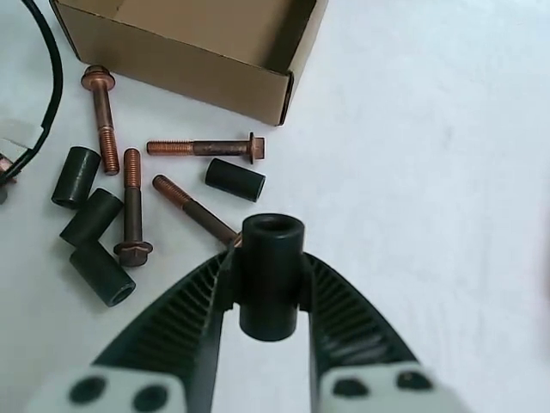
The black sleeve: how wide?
2.2 centimeters.
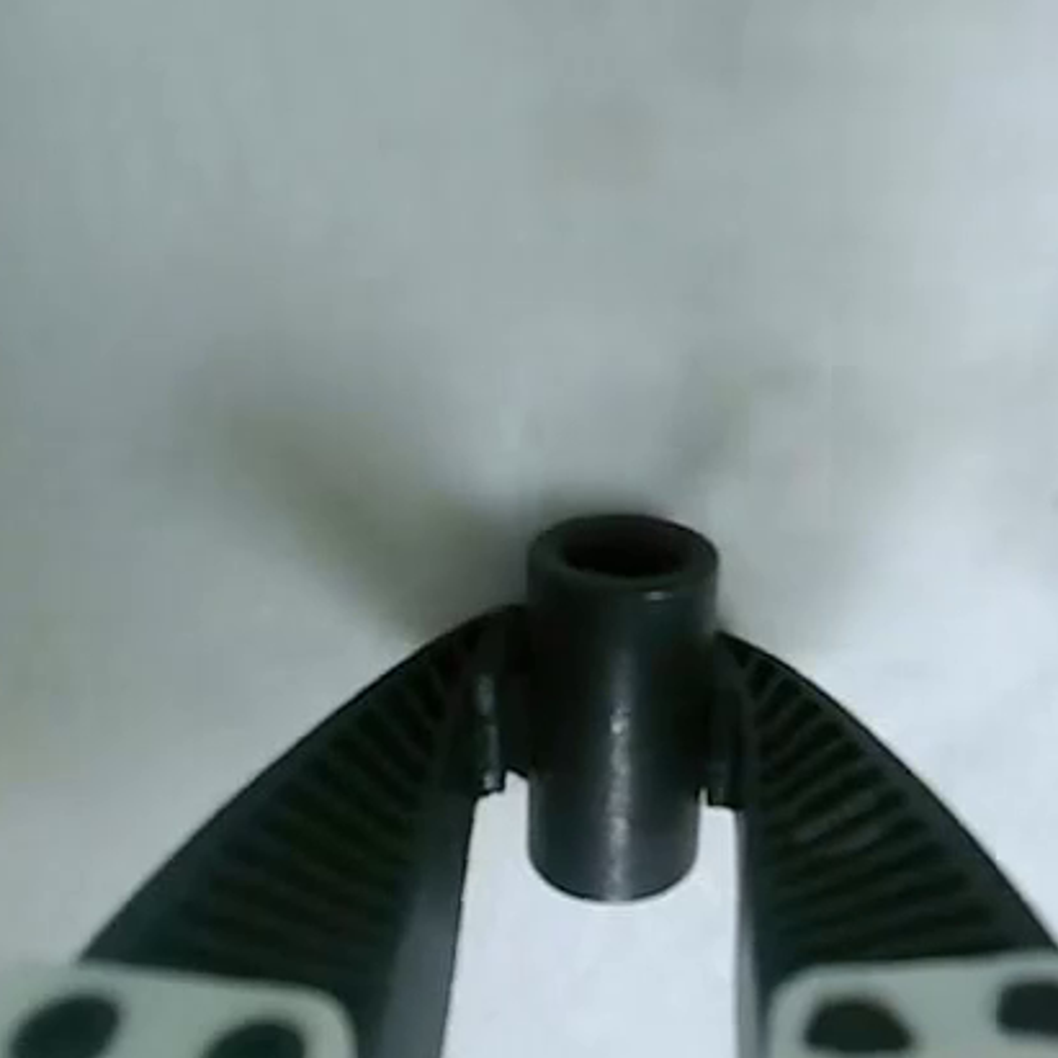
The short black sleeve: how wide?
1.9 centimeters.
